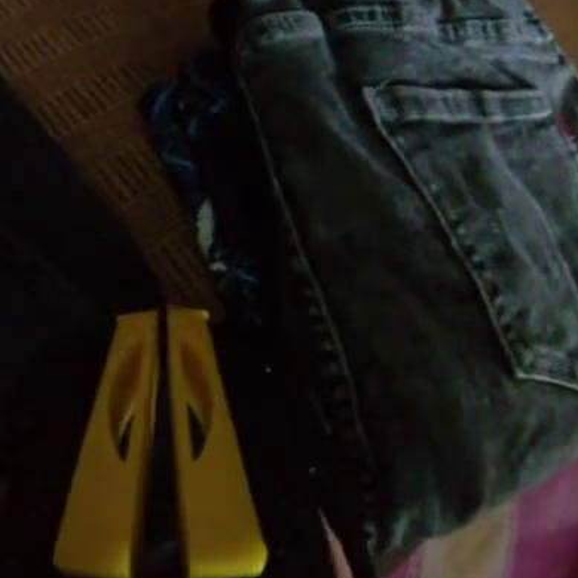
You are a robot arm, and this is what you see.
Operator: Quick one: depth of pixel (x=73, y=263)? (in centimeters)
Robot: It's 23.1 centimeters away.
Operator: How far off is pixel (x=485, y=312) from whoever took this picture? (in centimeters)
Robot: That's 22.7 centimeters.
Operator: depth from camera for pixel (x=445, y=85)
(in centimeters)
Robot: Approximately 26.3 centimeters.
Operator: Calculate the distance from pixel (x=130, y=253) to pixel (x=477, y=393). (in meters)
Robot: Somewhere around 0.218 meters.
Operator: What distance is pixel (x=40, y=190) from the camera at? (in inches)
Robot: The camera is 9.3 inches from pixel (x=40, y=190).
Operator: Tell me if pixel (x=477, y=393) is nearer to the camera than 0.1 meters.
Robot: No.
